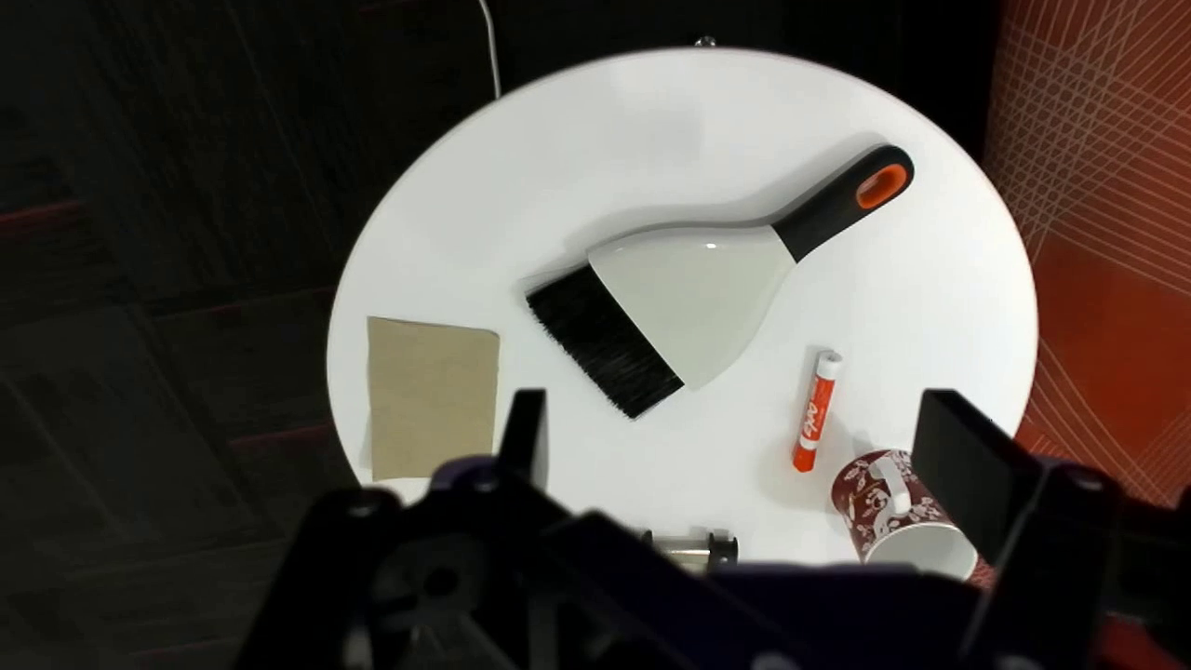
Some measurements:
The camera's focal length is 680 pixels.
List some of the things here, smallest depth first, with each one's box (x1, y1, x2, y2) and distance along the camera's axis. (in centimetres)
- white hand brush: [528, 145, 914, 418]; 51.4 cm
- red floral mug: [831, 449, 978, 581]; 54.7 cm
- red marker: [793, 350, 842, 472]; 55.7 cm
- brown paper square: [368, 317, 499, 480]; 58.2 cm

